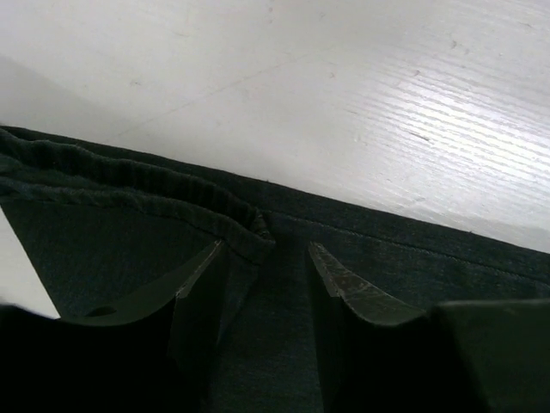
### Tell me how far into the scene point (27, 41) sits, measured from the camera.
191 mm

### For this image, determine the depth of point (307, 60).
168 mm

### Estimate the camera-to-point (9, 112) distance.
198 mm

